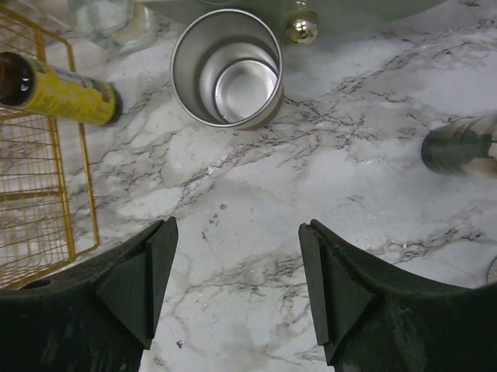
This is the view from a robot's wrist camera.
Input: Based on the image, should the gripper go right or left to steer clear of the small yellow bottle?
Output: right
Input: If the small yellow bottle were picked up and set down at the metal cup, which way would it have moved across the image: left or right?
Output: right
